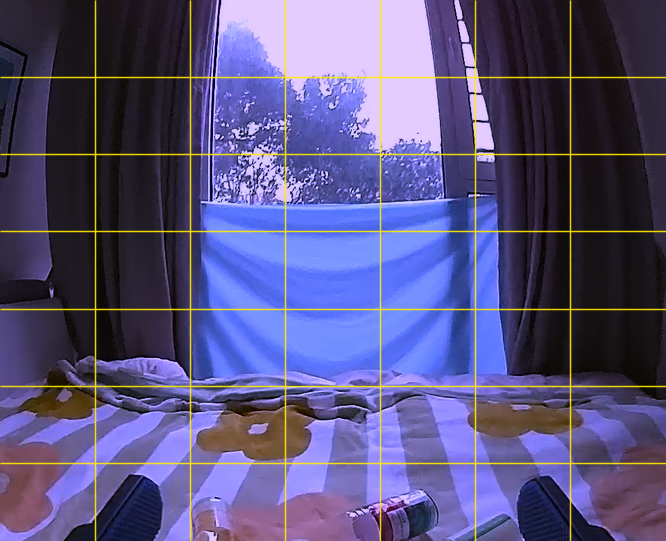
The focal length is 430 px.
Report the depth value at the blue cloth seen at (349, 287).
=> ~1.42 meters.
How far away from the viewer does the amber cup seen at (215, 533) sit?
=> ~0.44 meters.
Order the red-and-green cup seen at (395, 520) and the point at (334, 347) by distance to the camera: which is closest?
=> The red-and-green cup seen at (395, 520).
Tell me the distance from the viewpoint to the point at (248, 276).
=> ~1.43 meters.
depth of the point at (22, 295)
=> ~1.11 meters.
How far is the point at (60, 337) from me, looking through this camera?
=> ~1.21 meters.
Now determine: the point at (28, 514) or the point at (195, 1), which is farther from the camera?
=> The point at (195, 1).
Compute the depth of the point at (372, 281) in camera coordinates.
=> ~1.42 meters.
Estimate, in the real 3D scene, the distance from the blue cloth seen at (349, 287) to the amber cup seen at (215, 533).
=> ~1.04 meters.
